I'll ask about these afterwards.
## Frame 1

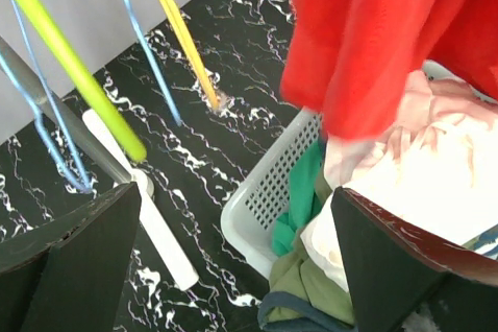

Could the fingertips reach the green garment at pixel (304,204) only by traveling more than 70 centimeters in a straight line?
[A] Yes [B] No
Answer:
B
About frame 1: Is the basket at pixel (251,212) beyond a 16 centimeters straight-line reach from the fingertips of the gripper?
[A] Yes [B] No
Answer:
A
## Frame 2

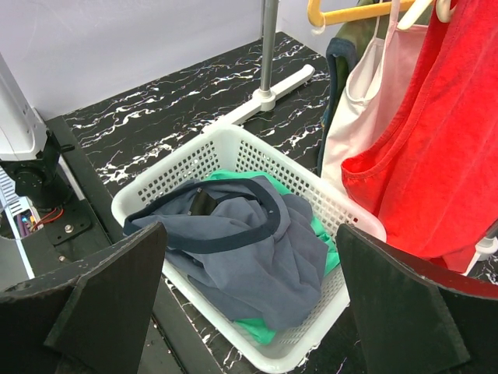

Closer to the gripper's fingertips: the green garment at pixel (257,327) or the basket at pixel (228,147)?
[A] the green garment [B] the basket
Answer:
A
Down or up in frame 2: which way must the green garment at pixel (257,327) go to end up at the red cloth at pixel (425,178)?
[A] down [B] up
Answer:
B
